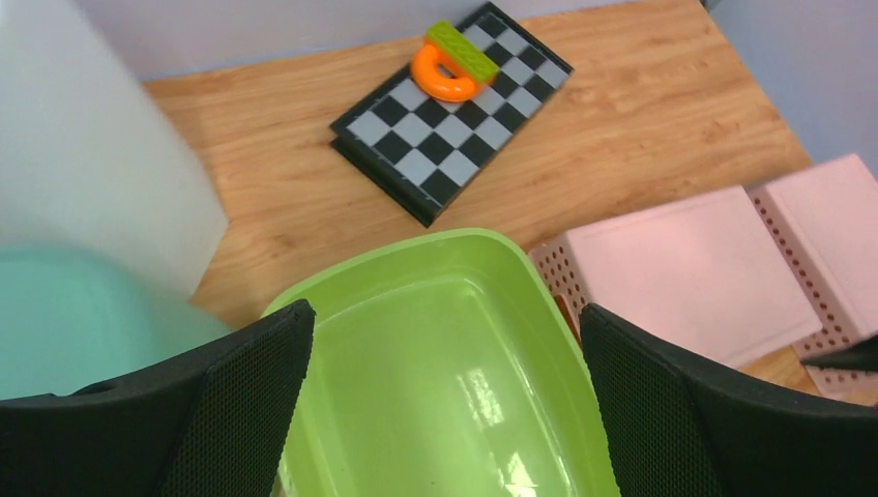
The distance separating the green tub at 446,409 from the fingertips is 0.345 meters.
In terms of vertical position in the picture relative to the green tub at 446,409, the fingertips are further up.
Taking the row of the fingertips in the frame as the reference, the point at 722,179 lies above it.
